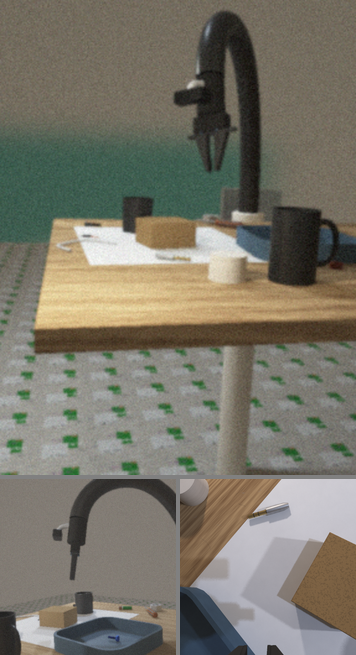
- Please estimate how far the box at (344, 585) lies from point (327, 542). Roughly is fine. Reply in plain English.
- Approximately 5 cm.
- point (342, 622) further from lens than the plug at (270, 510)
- No
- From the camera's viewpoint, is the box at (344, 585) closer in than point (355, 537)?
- Yes
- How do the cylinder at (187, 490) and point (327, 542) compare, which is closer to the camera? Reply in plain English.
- Pretty sure it's point (327, 542).
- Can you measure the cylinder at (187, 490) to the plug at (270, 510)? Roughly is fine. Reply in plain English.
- approx 12 cm
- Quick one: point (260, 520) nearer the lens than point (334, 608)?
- No
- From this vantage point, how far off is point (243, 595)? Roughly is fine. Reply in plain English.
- Depth: 28 cm.
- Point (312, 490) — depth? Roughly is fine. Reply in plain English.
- Looks like 28 cm.
